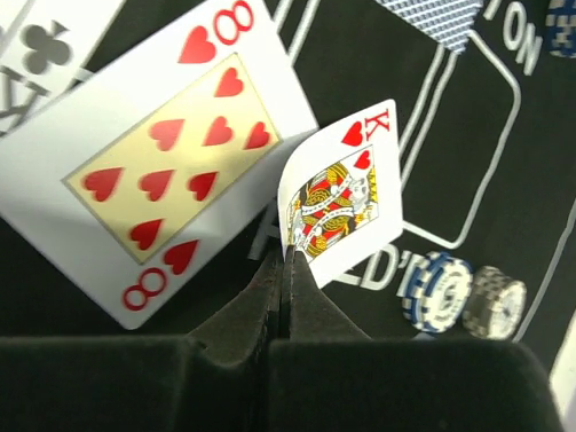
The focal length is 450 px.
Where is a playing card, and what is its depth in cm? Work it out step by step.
Pixel: (135, 178)
Edges: (42, 251), (296, 79)
Apparent size = √((296 - 42)² + (251 - 79)²) = 307 px
Physical size ≈ 8.8 cm
Distance from the camera = focal length × physical size / apparent size = 450 × 8.8 / 307 = 12.9 cm
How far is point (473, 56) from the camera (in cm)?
20.6
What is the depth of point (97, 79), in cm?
10.7
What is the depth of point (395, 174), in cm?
18.8
